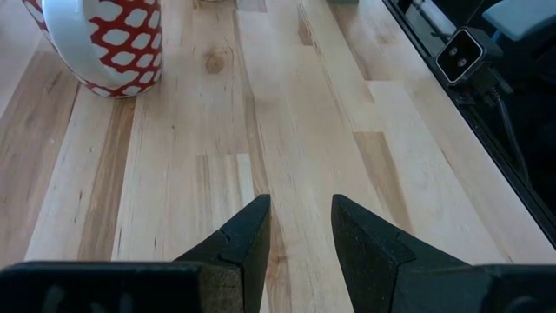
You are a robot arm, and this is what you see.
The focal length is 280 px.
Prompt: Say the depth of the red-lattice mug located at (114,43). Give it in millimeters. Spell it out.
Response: One hundred eighty millimetres.

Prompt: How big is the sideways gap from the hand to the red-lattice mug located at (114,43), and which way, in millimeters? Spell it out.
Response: Left: one hundred eighteen millimetres.

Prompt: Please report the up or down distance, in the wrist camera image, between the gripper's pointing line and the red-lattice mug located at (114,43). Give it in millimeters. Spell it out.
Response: Up: sixty-four millimetres.

